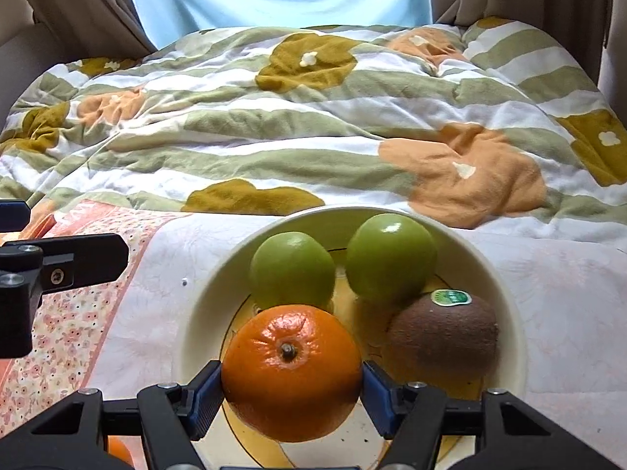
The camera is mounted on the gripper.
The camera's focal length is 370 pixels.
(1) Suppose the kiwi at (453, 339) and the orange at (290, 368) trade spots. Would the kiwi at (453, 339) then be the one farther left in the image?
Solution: Yes
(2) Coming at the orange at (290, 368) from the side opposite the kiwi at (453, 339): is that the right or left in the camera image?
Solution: Left
